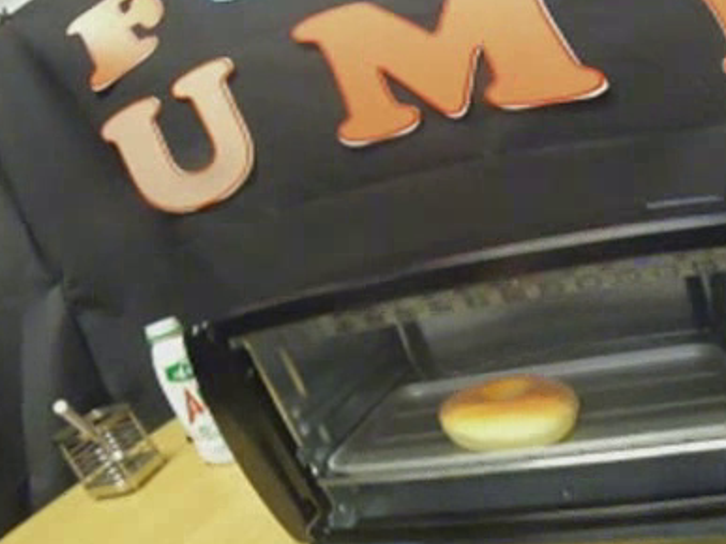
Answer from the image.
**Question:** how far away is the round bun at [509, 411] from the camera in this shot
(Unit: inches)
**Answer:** 12.6 in.

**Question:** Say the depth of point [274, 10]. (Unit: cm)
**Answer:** 86.6 cm.

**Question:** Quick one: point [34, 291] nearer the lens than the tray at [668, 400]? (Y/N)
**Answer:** N.

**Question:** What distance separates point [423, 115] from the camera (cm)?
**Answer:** 82.4 cm.

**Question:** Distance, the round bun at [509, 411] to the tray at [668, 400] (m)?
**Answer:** 0.093 m.

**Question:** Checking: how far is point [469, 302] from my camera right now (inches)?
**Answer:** 11.4 in.

